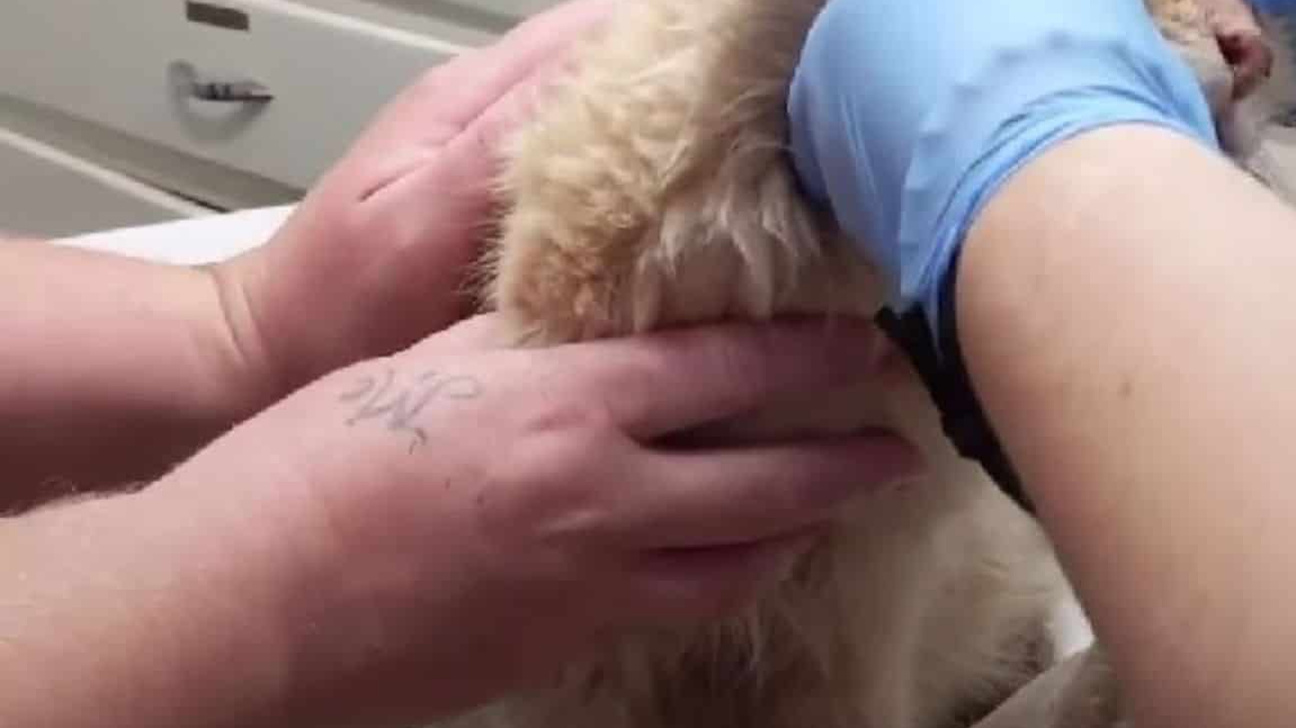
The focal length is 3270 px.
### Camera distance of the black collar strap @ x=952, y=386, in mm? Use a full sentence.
The camera sees the black collar strap @ x=952, y=386 at a depth of 795 millimetres.

